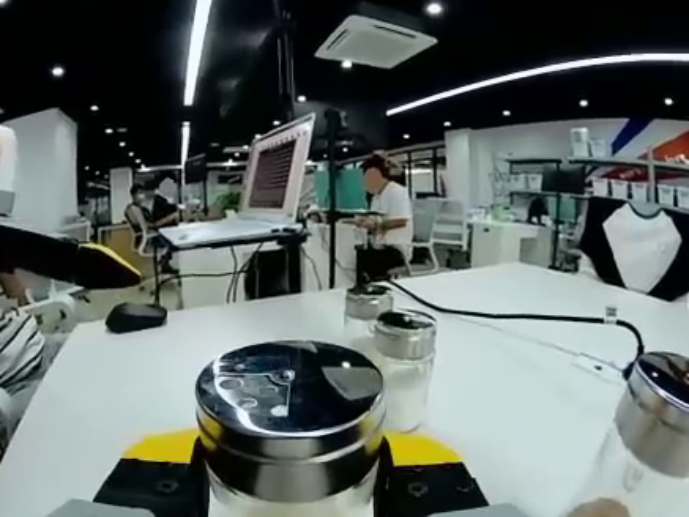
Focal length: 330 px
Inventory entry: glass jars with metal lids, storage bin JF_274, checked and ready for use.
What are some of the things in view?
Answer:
Jars, a mouse, a cable, a laptop, tables, chairs, shelves
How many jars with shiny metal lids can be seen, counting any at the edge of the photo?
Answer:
Four
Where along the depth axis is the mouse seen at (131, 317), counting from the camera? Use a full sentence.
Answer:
The mouse seen at (131, 317) is at a depth of 40.3 cm.
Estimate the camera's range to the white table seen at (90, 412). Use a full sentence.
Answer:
The white table seen at (90, 412) appears at a camera distance of 20.4 cm.
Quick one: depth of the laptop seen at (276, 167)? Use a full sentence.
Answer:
In this image, the depth of the laptop seen at (276, 167) is roughly 75.6 cm.
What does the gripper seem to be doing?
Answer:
It seems to be picking up or moving a metal-lidded glass jar at the table.
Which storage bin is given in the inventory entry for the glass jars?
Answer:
The entry gives storage bin JF_274.
